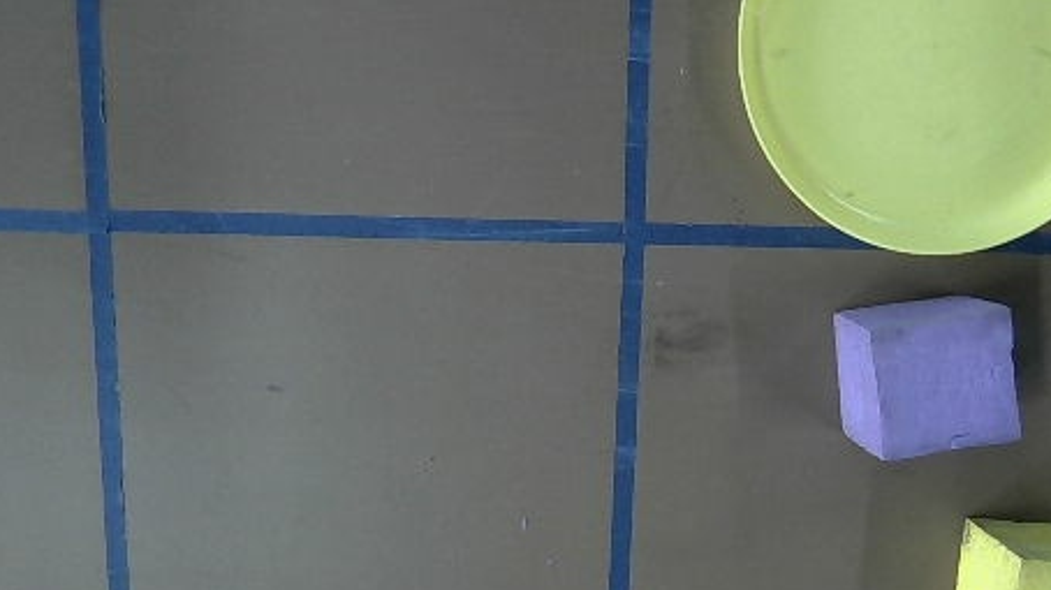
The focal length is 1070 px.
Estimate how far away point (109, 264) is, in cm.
49.1
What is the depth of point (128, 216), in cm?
48.7
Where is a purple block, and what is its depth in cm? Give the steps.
Location: (922, 364)
Opposite edges: (840, 387), (1013, 368)
Size in the image = sqrt((1013 - 840)^2 + (387 - 368)^2) = 174 px
True size ≈ 7.5 cm
Distance from the camera = focal length * true size / size in the image = 1070 * 7.5 / 174 = 46.1 cm
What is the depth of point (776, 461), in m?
0.519
